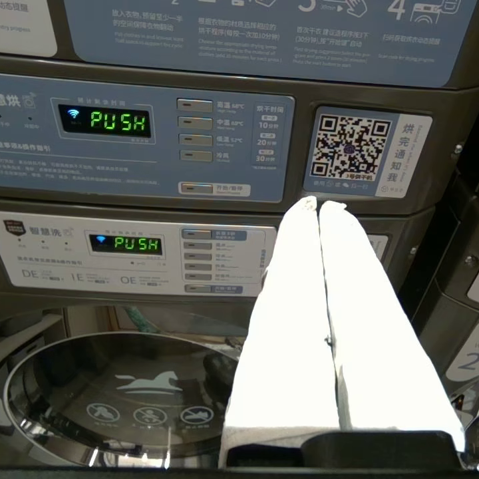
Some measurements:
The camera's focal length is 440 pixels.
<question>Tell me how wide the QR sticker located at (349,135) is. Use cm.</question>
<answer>Around 6.1 centimetres.</answer>
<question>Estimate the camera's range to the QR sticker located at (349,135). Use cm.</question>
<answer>Around 38.0 centimetres.</answer>
